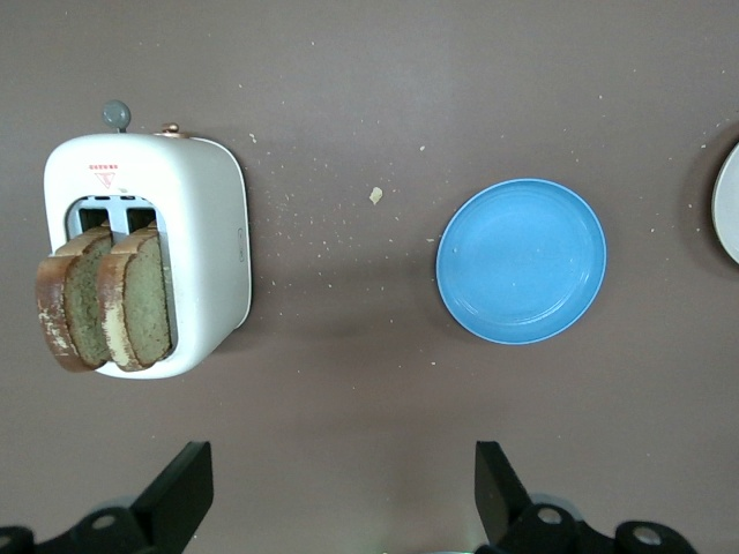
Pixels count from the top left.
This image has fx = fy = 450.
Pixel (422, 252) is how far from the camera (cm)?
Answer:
54.4
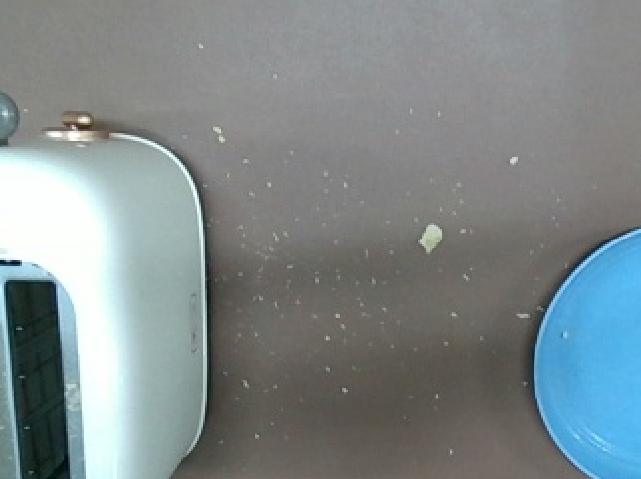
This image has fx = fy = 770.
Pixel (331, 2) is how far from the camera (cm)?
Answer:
50.3
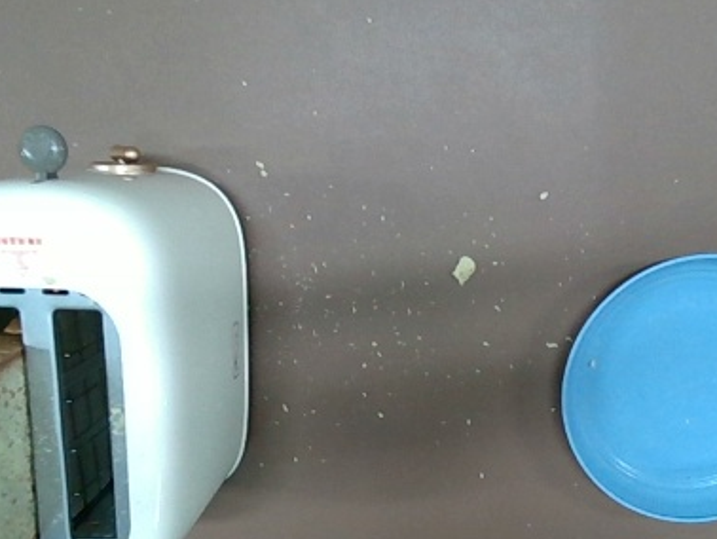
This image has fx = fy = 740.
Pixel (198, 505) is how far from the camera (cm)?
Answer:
44.4
